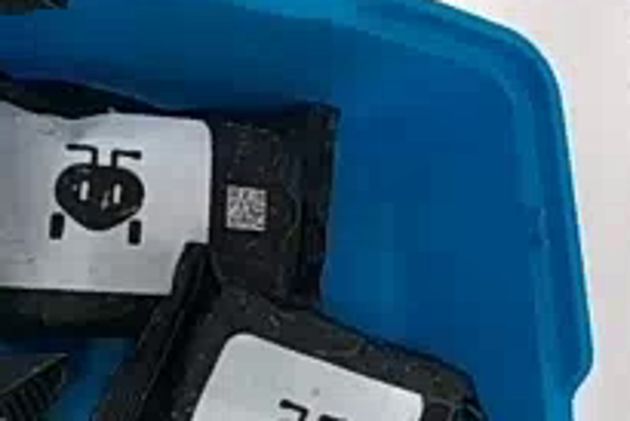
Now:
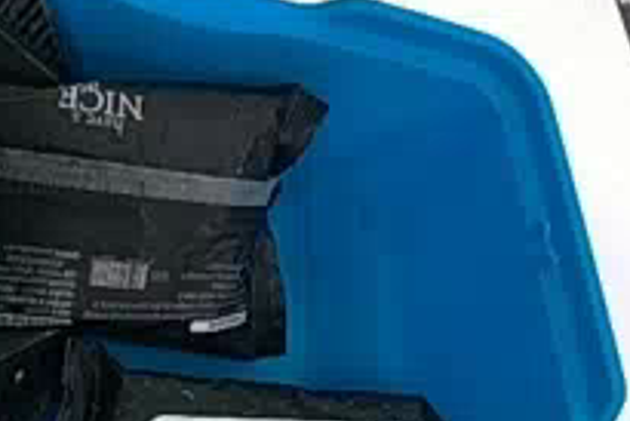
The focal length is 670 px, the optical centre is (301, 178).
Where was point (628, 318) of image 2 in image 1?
[599, 286]
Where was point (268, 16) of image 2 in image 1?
[312, 2]
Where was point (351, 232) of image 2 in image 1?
[362, 194]
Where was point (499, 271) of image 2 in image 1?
[494, 248]
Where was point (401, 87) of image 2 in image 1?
[424, 71]
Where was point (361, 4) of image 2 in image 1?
out of view
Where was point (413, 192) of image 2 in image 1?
[422, 164]
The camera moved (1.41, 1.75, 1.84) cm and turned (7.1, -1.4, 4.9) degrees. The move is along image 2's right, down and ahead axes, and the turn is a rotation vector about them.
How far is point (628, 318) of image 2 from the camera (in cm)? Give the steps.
Same point in image 1: (599, 286)
Lens distortion: small
Corrected for the turn = (599, 286) rotated by (-7.1, 1.4, -4.9) degrees = (639, 347)
Shift in y = 347 - 318 = 29 px
Pixels from centre = 347 - 178 = 169 px
Depth = (focal length * move down - pixels from centre * move ahead) / shift = (670 * 1.75 - 169 * 1.84) / 29 = (1172.5 - 310.96) / 29 = 861.54 / 29 = 29.7 cm
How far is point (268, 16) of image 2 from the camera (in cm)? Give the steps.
Same point in image 1: (312, 2)
Lens distortion: small
Corrected for the turn = (312, 2) rotated by (-7.1, 1.4, -4.9) degrees = (317, 87)
Shift in y = 87 - 16 = 71 px
Pixels from centre = 87 - 178 = -91 px
Depth = (focal length * move down - pixels from centre * move ahead) / shift = (670 * 1.75 - (-91) * 1.84) / 71 = (1172.5 - (-167.44)) / 71 = 1339.94 / 71 = 18.9 cm
